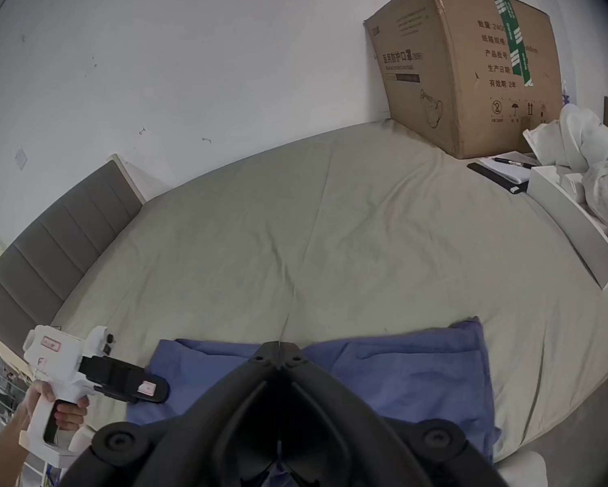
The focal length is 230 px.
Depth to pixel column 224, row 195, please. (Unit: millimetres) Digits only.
747
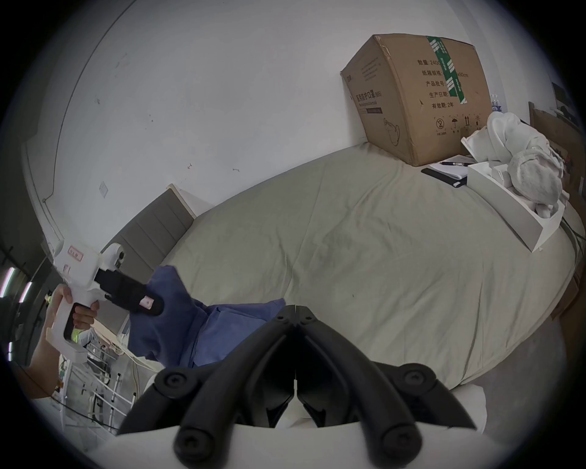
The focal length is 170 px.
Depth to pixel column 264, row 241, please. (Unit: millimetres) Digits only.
534
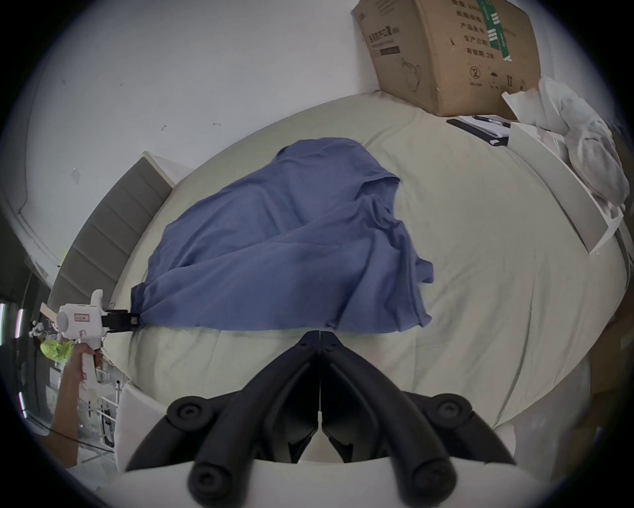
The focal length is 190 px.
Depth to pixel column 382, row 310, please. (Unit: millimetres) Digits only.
155
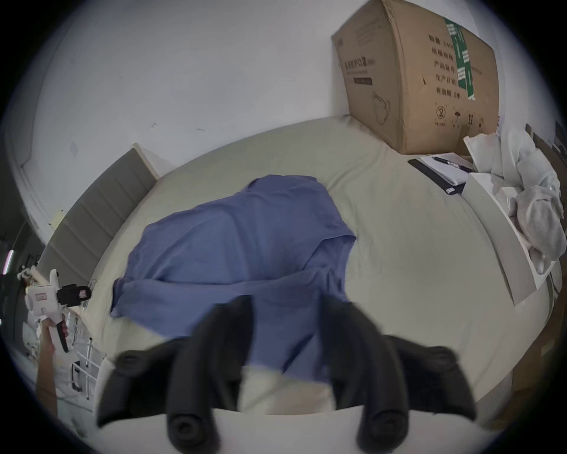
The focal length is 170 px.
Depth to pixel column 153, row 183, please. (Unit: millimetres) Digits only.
1059
